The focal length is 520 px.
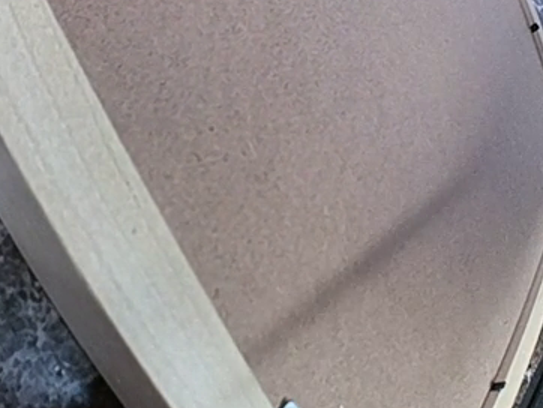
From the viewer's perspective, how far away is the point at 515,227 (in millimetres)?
226

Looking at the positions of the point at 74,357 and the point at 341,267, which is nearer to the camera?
the point at 74,357

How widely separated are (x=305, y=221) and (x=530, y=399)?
24.7cm

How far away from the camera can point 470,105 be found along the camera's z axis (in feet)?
0.672

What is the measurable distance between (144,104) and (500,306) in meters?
0.175

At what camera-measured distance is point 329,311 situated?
0.128 meters

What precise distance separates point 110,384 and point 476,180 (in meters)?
0.161

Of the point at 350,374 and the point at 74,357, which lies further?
the point at 350,374

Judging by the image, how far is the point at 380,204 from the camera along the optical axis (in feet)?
0.487

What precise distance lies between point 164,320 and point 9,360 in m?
0.034

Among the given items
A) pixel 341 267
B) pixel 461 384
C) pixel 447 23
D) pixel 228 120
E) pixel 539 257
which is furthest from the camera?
pixel 539 257

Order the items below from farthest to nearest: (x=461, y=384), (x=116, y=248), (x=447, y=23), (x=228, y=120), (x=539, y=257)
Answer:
1. (x=539, y=257)
2. (x=447, y=23)
3. (x=461, y=384)
4. (x=228, y=120)
5. (x=116, y=248)

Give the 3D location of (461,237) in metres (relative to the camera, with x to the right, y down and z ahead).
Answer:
(0.071, 0.012, 0.182)

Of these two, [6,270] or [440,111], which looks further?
[440,111]

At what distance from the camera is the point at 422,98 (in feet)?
0.572

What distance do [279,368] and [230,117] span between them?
5.8 cm

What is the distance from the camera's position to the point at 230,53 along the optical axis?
0.116 m

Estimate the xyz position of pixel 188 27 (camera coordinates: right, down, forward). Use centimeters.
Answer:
(-1.8, -3.9, 10.8)

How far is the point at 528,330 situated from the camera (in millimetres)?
215

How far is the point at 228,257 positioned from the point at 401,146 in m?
0.078

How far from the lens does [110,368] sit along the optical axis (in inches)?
3.49

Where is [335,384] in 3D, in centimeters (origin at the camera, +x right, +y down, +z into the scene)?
(1.7, 4.6, 12.6)

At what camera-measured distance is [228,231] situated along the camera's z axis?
0.357 feet
